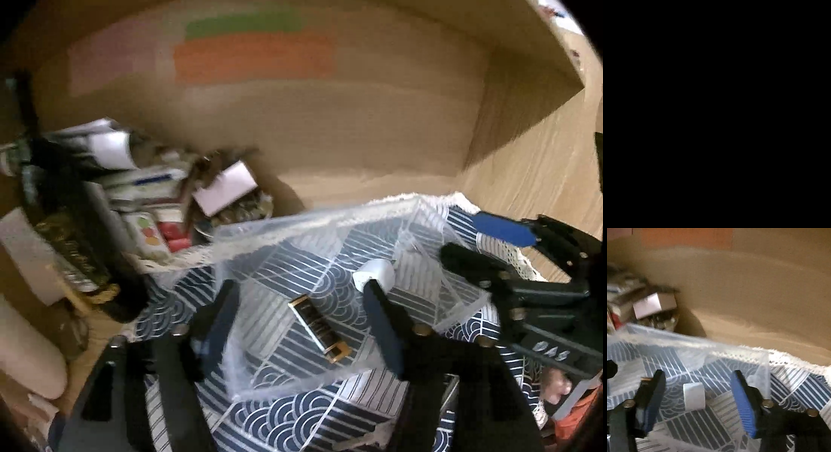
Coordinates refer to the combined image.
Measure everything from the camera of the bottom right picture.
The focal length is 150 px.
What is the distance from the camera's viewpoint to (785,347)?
0.34m

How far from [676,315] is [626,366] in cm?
15.4

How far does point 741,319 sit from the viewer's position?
0.33 metres

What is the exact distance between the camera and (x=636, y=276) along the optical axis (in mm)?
318

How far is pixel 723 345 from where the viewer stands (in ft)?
0.96

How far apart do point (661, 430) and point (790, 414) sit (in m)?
0.18

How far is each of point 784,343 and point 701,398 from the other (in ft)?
0.75

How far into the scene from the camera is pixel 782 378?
28.0cm

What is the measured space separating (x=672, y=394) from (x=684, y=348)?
99 millimetres

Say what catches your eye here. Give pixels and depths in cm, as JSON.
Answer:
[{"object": "white block", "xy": [694, 395], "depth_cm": 20.5}, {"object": "box", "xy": [691, 350], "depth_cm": 30.0}]

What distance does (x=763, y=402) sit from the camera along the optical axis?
0.265 feet

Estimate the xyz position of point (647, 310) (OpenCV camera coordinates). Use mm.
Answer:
(-142, -59, 284)

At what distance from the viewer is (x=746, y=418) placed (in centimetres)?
8.1

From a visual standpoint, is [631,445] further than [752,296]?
No

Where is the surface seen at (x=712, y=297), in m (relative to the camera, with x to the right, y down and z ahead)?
(-0.012, -0.089, 0.316)

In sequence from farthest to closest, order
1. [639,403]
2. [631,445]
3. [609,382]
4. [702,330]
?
[702,330]
[609,382]
[639,403]
[631,445]

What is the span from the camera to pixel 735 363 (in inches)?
11.65

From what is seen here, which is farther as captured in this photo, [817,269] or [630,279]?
[630,279]
